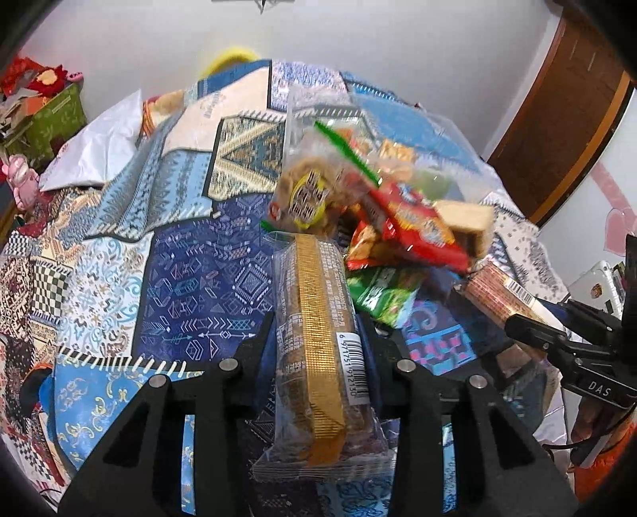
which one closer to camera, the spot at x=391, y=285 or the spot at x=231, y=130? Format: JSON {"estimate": "spot at x=391, y=285"}
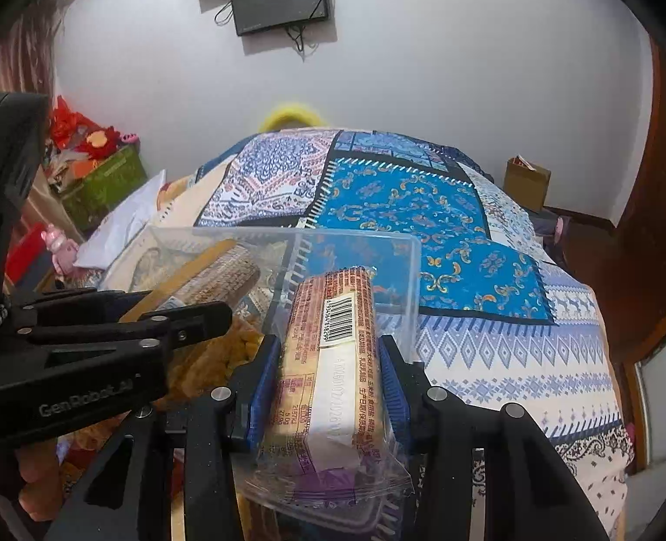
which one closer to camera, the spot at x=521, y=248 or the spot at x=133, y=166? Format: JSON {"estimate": "spot at x=521, y=248"}
